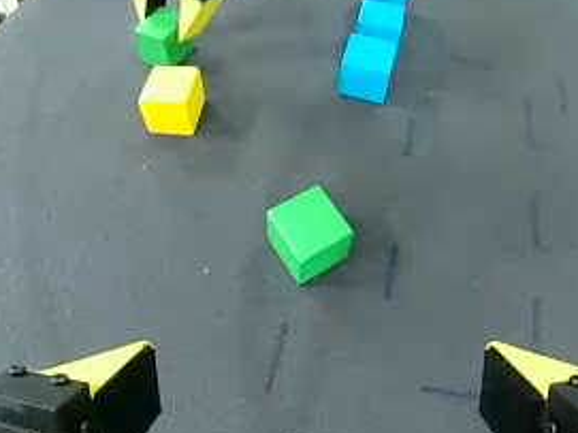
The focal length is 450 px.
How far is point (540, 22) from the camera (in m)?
0.36
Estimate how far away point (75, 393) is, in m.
0.06
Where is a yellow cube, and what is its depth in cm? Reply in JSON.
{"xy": [173, 94], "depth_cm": 24.1}
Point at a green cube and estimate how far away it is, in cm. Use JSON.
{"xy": [310, 233], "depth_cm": 20.4}
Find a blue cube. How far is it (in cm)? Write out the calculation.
Pixel: (367, 62)
Edge pixels: (358, 99), (374, 36)
Size in pixels = √((374 − 358)² + (99 − 36)²) = 65 px
Real size ≈ 4.2 cm
Depth = focal length × real size ÷ size in pixels = 450 × 4.2 ÷ 65 = 29.1 cm
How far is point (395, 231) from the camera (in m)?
0.24
